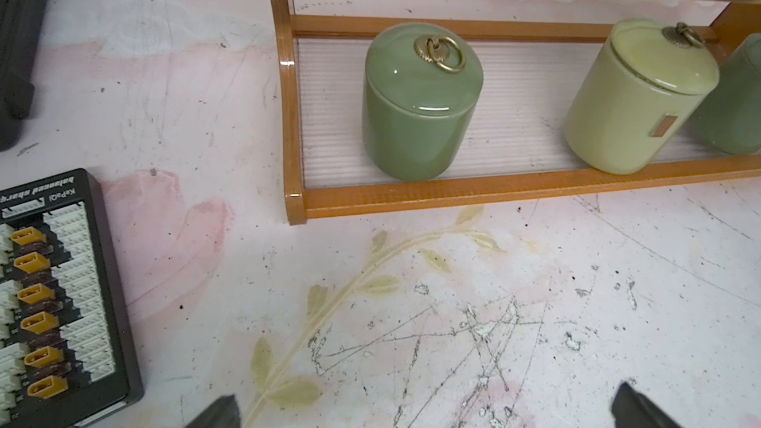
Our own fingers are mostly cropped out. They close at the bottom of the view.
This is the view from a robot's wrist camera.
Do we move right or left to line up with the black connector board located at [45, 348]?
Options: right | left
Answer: left
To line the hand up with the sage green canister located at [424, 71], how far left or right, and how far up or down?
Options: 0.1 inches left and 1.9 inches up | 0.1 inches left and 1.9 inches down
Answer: 0.1 inches left and 1.9 inches up
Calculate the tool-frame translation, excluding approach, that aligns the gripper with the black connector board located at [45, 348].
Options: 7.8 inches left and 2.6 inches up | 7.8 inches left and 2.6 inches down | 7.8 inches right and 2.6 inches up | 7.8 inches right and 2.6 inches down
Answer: 7.8 inches left and 2.6 inches down
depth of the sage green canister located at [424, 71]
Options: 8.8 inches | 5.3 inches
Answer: 8.8 inches
